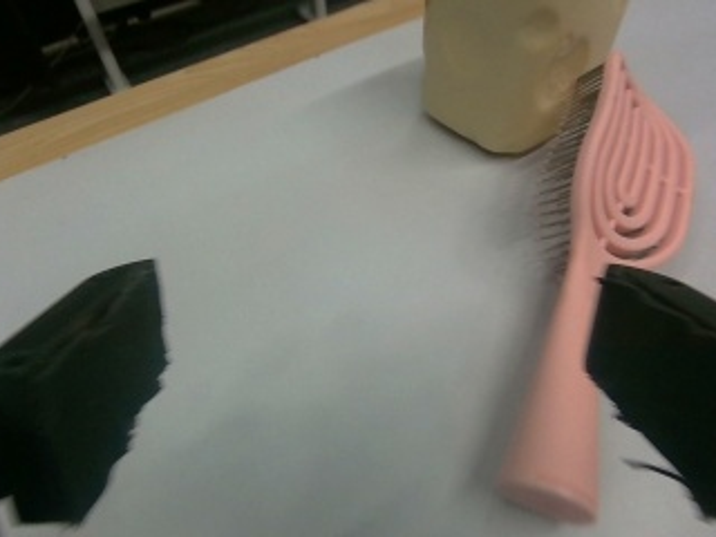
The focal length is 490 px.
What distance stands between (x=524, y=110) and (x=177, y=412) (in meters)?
0.225

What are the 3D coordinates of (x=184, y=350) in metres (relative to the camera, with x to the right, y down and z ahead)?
(-0.078, 0.037, 0.215)

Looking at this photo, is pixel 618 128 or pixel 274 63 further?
pixel 274 63

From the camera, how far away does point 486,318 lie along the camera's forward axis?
22.1cm

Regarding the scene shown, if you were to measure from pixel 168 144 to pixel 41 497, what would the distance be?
0.289 meters

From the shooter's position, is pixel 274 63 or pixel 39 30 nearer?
pixel 274 63

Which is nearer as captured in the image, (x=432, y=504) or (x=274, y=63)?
(x=432, y=504)

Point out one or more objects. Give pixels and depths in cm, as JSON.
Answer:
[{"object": "cup", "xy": [517, 68], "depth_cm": 24.3}, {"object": "hairbrush", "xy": [627, 211], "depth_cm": 21.9}]

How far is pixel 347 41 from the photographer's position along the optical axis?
17.16 inches

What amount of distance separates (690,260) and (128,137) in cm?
33.5

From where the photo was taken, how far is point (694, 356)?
72 millimetres

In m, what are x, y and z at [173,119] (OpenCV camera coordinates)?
(-0.130, -0.104, 0.333)

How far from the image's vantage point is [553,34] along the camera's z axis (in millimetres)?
230

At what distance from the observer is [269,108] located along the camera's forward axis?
0.336 meters

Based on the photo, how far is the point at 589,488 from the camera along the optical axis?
15.1 centimetres

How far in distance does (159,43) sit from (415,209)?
185.1 cm

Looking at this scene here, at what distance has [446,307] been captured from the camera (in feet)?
0.738

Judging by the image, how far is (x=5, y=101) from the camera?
5.066ft
